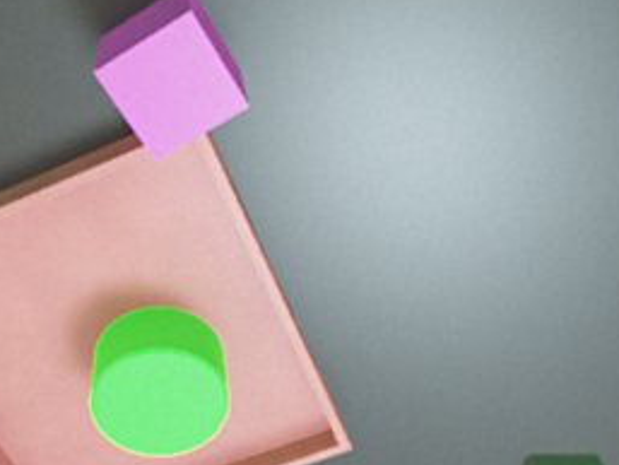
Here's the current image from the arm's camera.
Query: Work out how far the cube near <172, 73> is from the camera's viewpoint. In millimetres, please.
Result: 262mm.
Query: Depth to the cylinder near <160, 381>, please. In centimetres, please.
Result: 31.5cm.
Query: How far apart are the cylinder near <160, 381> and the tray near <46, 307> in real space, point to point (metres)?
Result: 0.052m.
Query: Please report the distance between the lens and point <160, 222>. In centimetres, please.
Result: 31.7cm.
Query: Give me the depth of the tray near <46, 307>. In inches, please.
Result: 12.9in.
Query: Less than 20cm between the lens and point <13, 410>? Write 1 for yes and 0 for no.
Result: 0
